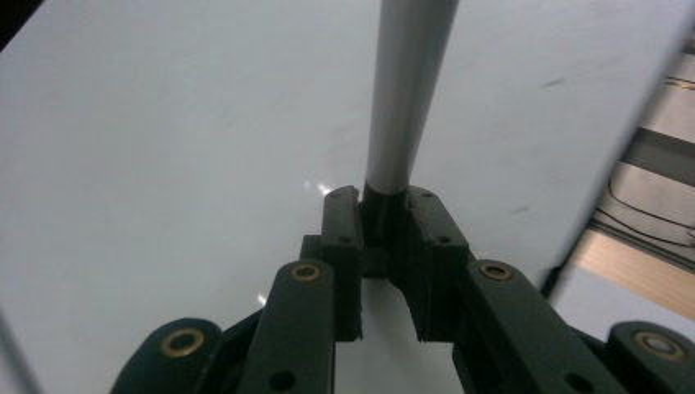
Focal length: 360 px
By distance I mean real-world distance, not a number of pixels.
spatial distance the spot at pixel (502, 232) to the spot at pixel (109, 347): 15.6 cm.
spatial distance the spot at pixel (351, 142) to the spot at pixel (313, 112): 2.4 cm.
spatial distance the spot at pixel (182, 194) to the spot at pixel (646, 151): 170.9 cm.
